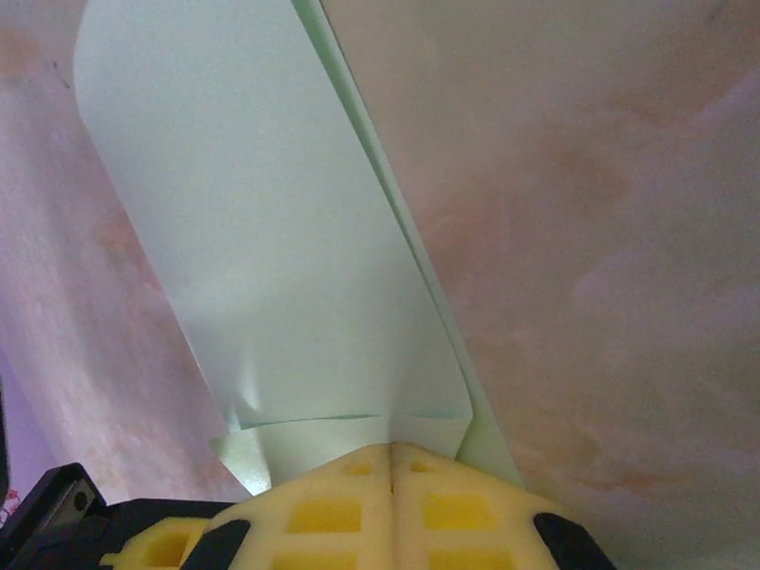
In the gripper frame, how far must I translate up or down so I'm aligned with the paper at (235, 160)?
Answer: It's 5.5 cm up.
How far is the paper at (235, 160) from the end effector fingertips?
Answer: I'd put it at 7.1 cm.
